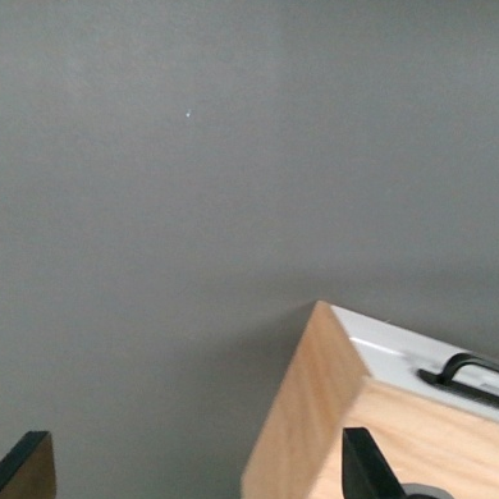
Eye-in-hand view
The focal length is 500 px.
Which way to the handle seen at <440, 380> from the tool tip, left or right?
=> right
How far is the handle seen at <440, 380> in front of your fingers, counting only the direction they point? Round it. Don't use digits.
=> twenty-six centimetres
